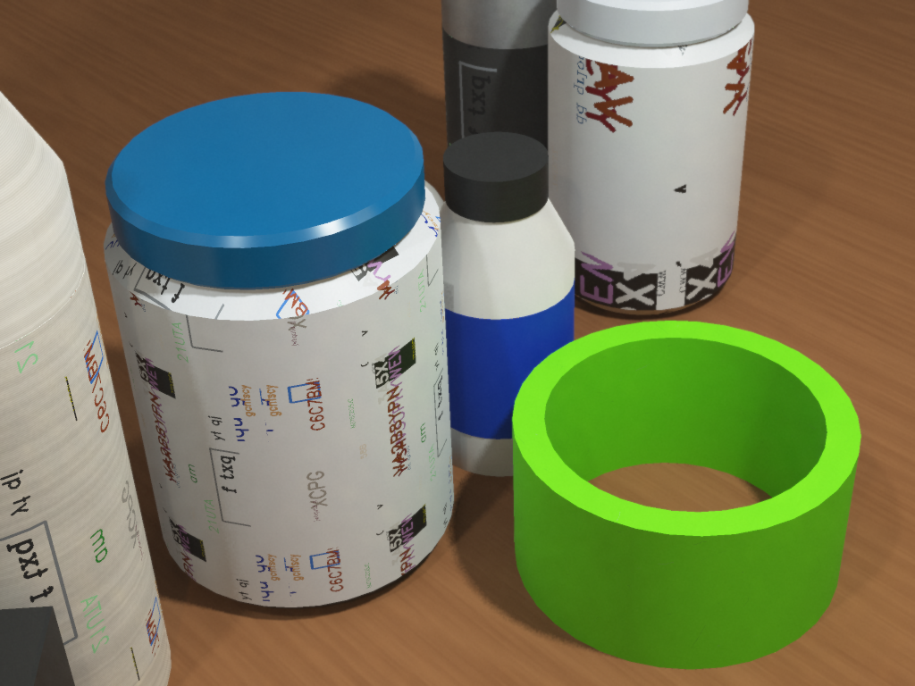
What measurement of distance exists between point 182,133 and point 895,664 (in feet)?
0.770

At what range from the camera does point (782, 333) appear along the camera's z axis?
19.87 inches

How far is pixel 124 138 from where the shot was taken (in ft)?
2.119

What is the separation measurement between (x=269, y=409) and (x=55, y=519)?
0.198ft

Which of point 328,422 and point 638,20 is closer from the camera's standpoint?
point 328,422

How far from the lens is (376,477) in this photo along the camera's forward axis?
38.0 centimetres

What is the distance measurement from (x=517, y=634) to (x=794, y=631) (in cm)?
7.4

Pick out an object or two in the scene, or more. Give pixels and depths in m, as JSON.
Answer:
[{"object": "jar", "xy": [285, 343], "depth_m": 0.346}]

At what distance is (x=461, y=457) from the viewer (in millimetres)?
449

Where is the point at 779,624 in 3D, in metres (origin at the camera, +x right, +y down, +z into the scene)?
(0.085, 0.074, 0.379)

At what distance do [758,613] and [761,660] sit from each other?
0.018 m

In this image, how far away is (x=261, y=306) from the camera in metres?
0.342

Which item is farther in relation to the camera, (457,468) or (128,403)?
(128,403)

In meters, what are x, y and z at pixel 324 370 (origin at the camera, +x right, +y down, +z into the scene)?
(-0.033, 0.007, 0.353)

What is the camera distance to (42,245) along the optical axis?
293 mm

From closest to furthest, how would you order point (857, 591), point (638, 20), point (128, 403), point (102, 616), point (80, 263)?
1. point (80, 263)
2. point (102, 616)
3. point (857, 591)
4. point (638, 20)
5. point (128, 403)

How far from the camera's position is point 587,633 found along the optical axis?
1.271 feet

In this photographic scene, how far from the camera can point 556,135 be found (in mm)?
494
